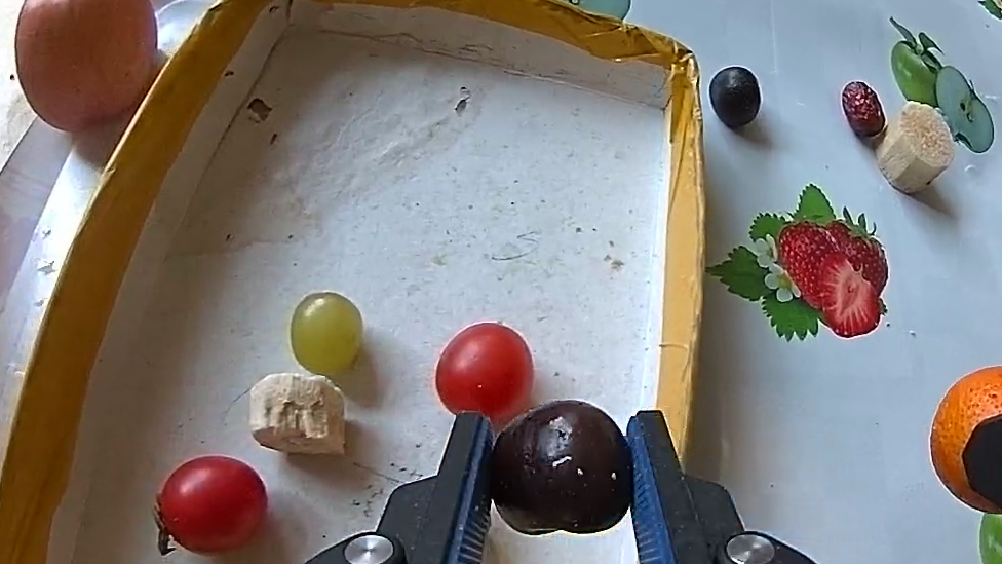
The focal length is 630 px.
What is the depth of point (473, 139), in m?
0.250
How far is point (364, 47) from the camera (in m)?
0.256
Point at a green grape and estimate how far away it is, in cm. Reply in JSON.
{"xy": [325, 330], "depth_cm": 18.6}
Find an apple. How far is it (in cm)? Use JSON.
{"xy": [85, 44], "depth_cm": 18.6}
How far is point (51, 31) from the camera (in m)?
0.176
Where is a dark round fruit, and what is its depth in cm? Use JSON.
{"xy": [734, 96], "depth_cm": 27.0}
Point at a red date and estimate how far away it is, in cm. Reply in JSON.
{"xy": [860, 107], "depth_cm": 28.9}
